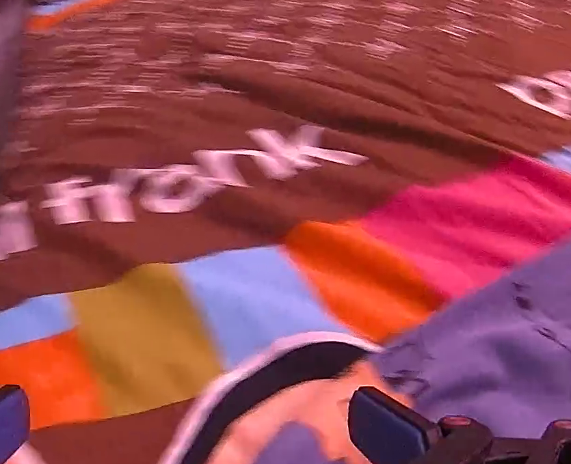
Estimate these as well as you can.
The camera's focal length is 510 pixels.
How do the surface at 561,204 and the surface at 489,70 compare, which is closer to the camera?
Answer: surface at 561,204
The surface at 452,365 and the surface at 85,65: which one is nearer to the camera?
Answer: surface at 452,365
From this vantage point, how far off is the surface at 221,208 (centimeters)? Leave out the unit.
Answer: 33.5
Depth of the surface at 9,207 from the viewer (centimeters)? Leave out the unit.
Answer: 34.9
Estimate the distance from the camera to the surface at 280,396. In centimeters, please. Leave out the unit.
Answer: 22.5
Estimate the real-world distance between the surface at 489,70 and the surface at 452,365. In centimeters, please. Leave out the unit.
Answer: 34.6
